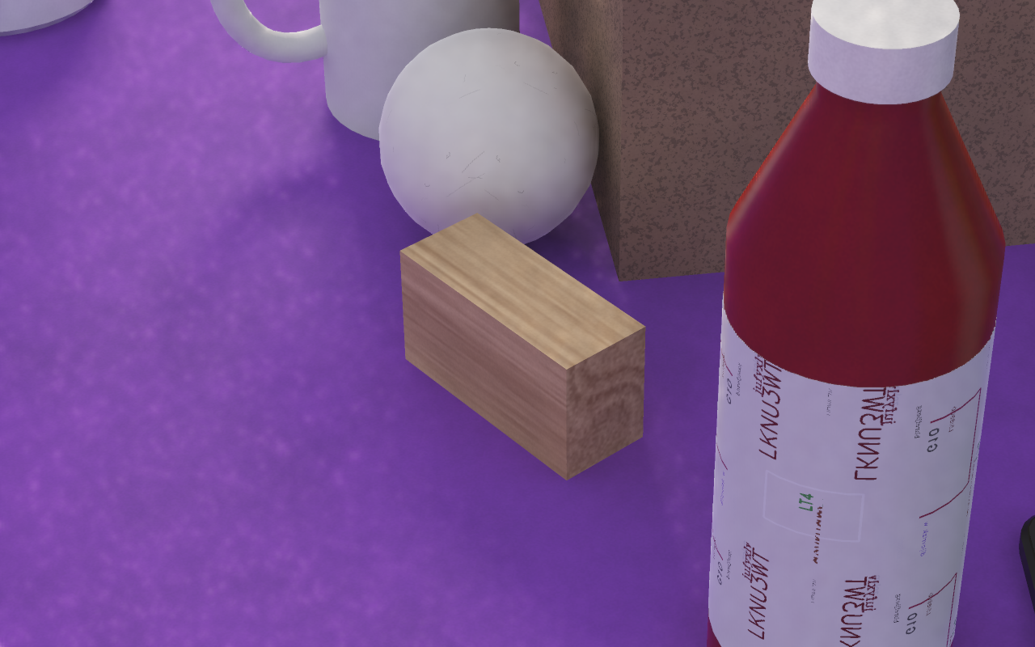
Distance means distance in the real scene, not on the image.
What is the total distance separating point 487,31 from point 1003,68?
0.152 m

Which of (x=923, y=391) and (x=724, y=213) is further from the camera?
(x=724, y=213)

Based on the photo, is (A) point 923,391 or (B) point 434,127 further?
(B) point 434,127

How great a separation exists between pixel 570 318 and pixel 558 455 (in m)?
0.038

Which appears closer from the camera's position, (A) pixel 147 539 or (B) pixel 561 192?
(A) pixel 147 539

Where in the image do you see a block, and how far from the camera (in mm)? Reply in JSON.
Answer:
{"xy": [524, 344], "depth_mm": 652}

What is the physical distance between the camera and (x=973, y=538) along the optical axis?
64.3cm

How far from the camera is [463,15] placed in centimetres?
77.2

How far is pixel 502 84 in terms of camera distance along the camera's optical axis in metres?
0.707

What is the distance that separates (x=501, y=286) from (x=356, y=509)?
2.88 inches

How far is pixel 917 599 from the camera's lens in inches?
22.14

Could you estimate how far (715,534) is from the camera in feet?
1.902

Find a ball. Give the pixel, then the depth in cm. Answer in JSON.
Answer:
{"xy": [489, 134], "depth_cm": 70.4}

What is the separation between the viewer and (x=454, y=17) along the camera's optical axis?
2.527ft

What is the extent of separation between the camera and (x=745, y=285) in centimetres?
52.3

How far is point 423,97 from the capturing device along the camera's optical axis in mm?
712

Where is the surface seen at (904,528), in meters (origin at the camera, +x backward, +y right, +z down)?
(-0.546, 0.087, 0.046)

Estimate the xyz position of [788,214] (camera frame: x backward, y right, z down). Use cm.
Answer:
(-51.2, 5.7, -2.3)

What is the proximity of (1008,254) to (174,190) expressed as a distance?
262 millimetres
